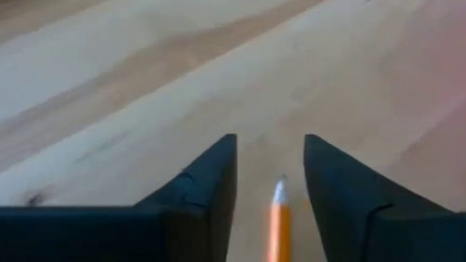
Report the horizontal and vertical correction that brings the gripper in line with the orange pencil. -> Right: 0.1 inches, down: 1.8 inches.
